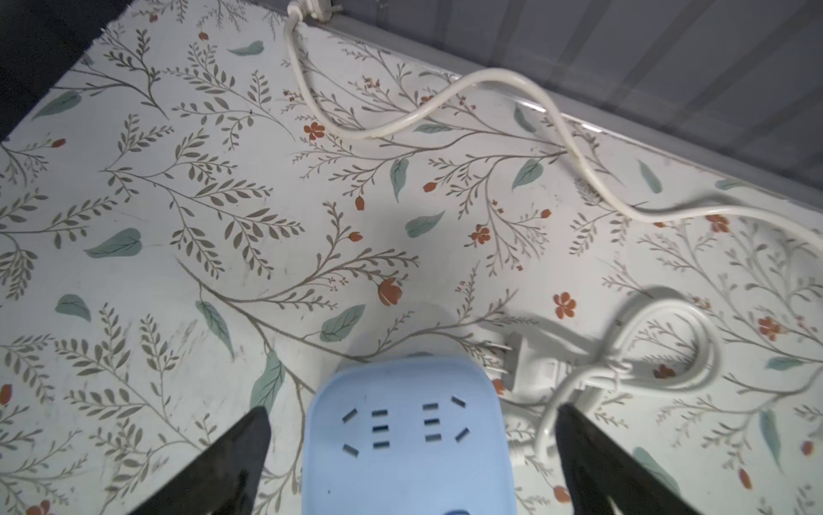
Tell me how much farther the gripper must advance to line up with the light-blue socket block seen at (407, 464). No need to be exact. That'd be 2 cm.
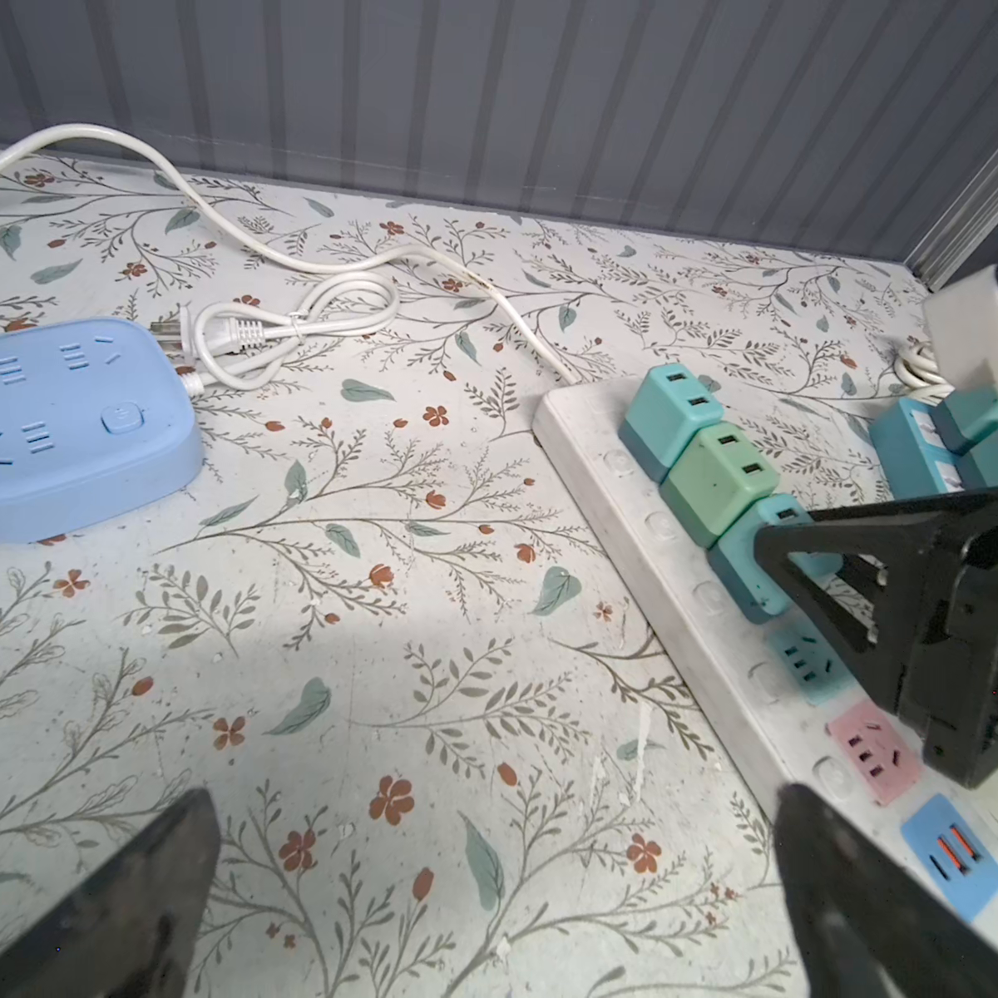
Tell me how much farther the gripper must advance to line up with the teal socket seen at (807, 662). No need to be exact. That'd be 14 cm.
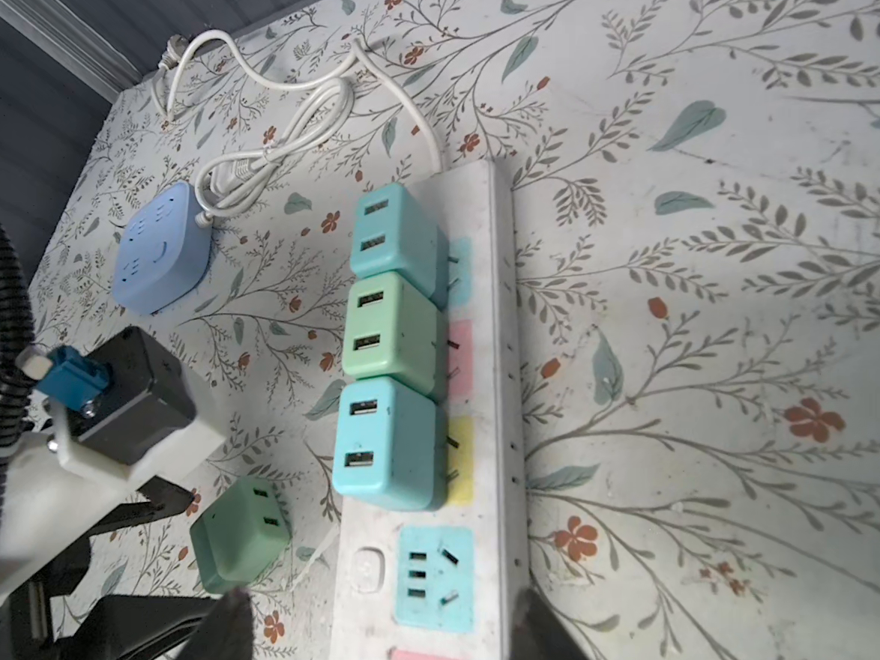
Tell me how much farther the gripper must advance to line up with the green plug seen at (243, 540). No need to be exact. That'd be 13 cm.
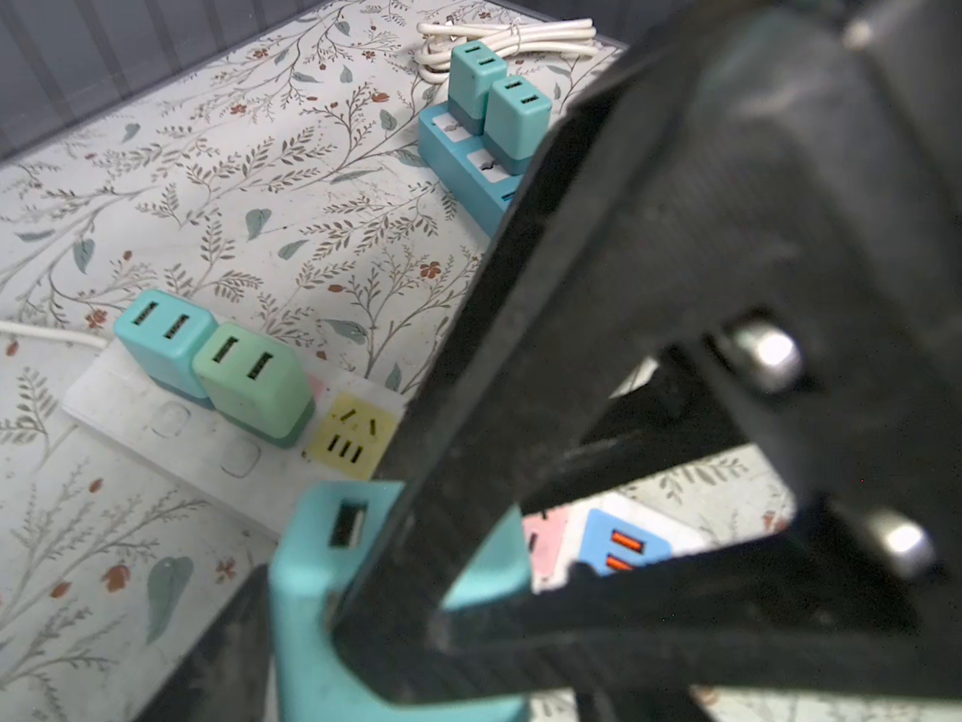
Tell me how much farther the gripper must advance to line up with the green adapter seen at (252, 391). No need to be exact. That'd be 10 cm.
